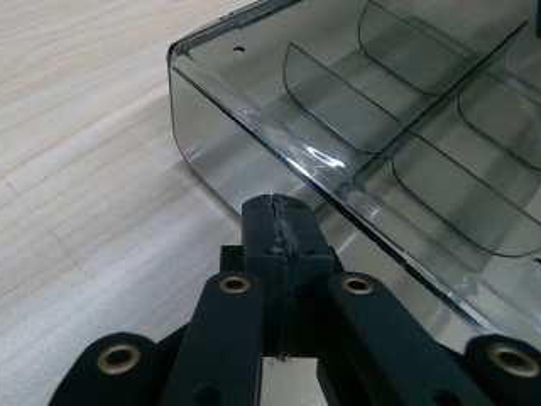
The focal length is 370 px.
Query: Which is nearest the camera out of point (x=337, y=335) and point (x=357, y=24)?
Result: point (x=337, y=335)
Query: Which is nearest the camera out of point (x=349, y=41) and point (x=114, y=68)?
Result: point (x=114, y=68)
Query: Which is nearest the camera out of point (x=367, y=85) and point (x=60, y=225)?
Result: point (x=60, y=225)
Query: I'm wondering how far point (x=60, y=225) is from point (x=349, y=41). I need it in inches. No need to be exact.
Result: 7 inches
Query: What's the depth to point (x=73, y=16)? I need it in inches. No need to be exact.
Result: 7 inches
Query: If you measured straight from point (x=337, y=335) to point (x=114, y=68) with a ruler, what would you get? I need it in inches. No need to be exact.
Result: 6 inches
